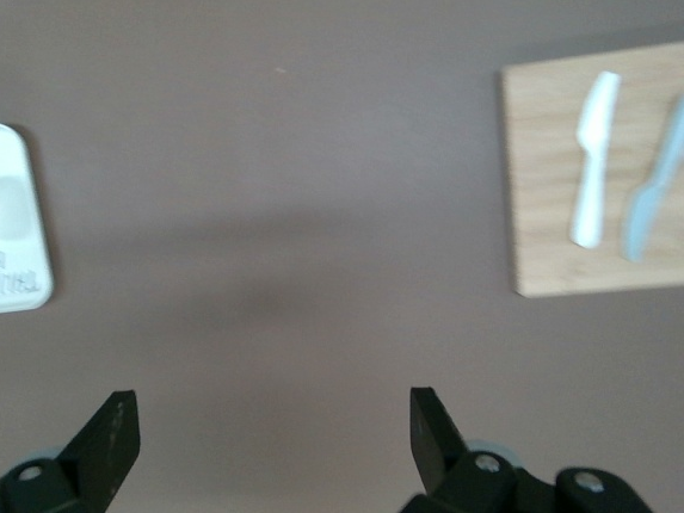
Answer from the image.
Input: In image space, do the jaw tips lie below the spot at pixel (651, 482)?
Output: No.
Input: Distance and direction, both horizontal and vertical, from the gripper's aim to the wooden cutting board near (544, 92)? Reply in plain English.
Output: Adjust 0.255 m right and 0.161 m up.
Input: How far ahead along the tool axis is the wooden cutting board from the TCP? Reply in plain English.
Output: 0.315 m.
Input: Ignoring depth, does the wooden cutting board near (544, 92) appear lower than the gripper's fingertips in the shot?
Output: No.
